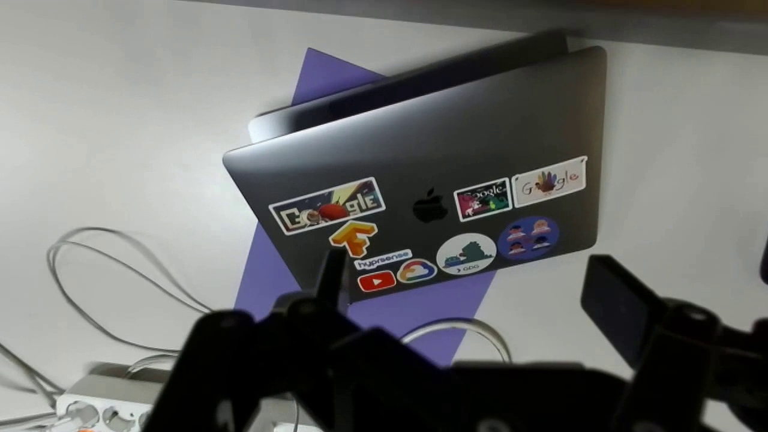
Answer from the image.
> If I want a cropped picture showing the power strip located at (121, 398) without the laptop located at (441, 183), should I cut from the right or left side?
right
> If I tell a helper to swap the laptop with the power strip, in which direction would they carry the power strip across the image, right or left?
right
